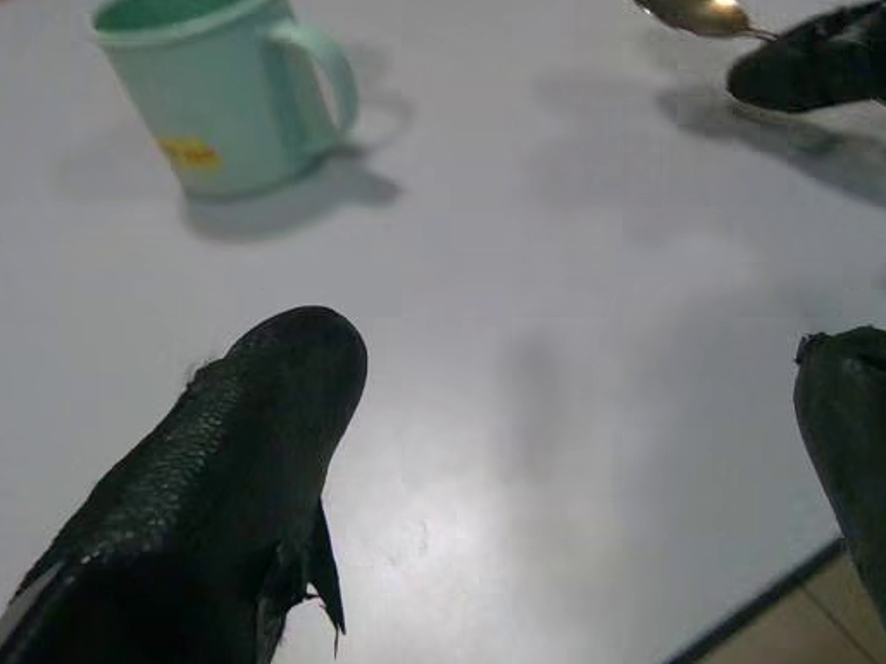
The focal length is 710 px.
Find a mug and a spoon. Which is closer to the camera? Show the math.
Mug: pixel (207, 47), depth: about 26.1 cm
Spoon: pixel (686, 4), depth: about 28.7 cm
Comparison: 26.1 < 28.7
Answer: mug
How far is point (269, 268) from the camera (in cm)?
27.3
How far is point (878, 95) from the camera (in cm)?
24.5
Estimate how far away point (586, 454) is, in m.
0.199
